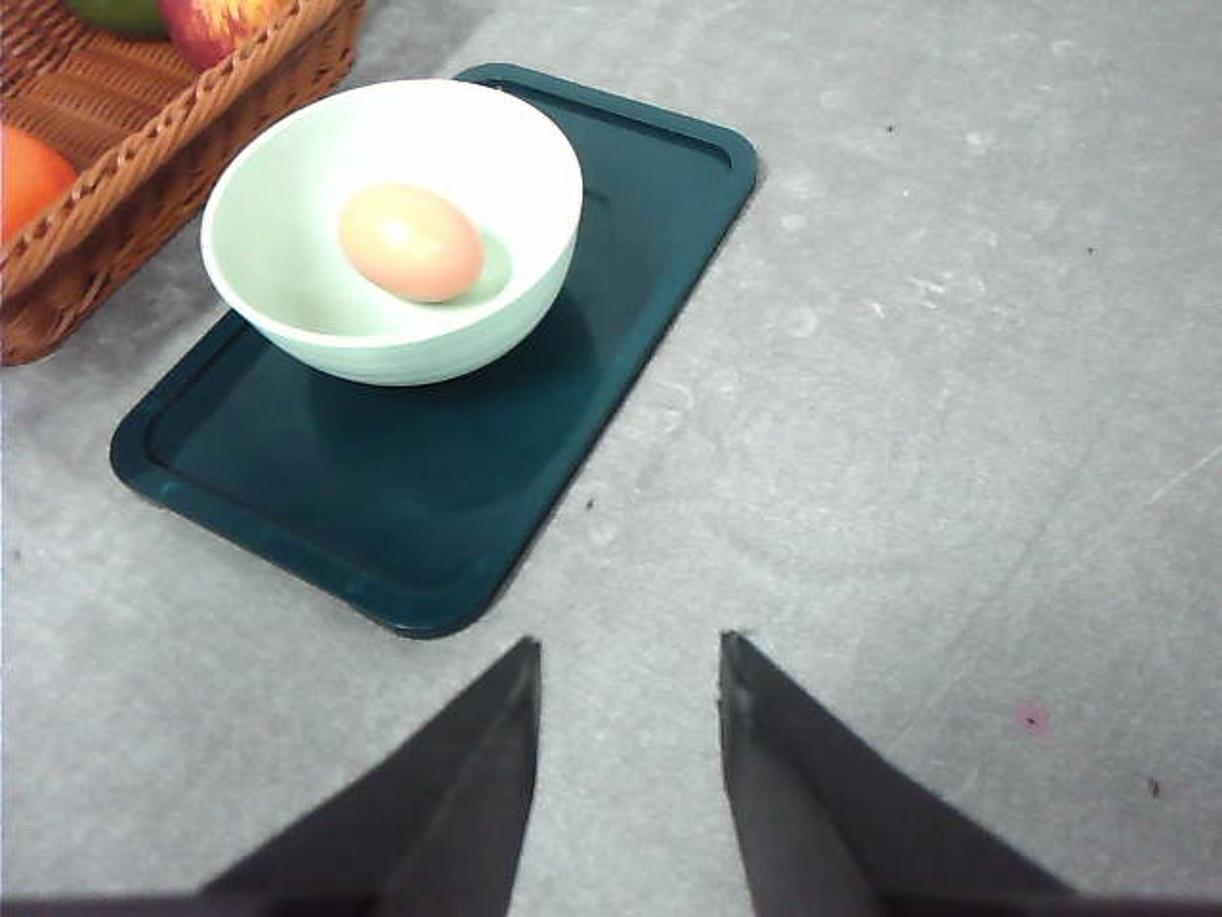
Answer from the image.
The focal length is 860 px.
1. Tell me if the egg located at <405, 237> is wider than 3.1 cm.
yes
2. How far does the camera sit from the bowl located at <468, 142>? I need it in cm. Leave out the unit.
34.6
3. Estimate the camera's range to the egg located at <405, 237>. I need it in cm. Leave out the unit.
32.6
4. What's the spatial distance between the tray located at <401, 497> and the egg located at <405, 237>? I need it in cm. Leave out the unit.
9.8
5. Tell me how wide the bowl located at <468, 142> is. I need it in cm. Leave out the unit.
12.8
